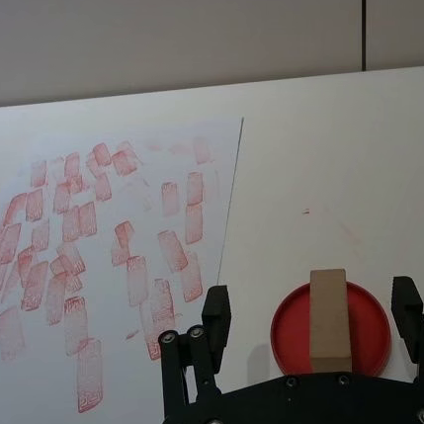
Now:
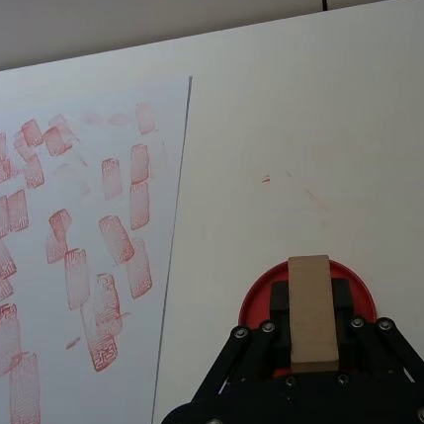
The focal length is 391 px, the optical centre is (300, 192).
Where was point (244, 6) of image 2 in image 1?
[293, 61]
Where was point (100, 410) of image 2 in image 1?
[152, 395]
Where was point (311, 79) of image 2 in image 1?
[350, 129]
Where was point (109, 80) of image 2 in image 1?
[172, 115]
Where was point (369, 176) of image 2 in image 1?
[397, 216]
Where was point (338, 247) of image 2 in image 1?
[367, 275]
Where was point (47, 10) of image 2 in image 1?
[126, 52]
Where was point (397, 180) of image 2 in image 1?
[422, 222]
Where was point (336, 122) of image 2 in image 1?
[370, 167]
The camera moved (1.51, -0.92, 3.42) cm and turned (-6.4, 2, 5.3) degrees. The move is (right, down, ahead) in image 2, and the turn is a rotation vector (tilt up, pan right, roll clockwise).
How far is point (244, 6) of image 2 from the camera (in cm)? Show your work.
Same point in image 1: (293, 61)
Lens distortion: small
Without the rotation = (293, 61) rotated by (6.4, -2, -5.3) degrees = (264, 12)
Shift in x = 264 - 244 = 20 px
Pixels from centre = 264 - 300 = -36 px
Depth = (focal length × move right - pixels from centre × move ahead) / shift = (391 × 1.51 - (-36) × 3.42) / 20 = (590.41 - (-123.12)) / 20 = 713.53 / 20 = 35.7 cm
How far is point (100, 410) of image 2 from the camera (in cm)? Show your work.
Same point in image 1: (152, 395)
Lens distortion: small
Without the rotation = (152, 395) rotated by (6.4, -2, -5.3) degrees = (161, 357)
Shift in x = 161 - 100 = 61 px
Pixels from centre = 161 - 300 = -139 px
Depth = (focal length × move right - pixels from centre × move ahead) / shift = (391 × 1.51 - (-139) × 3.42) / 61 = (590.41 - (-475.38)) / 61 = 1065.79 / 61 = 17.5 cm
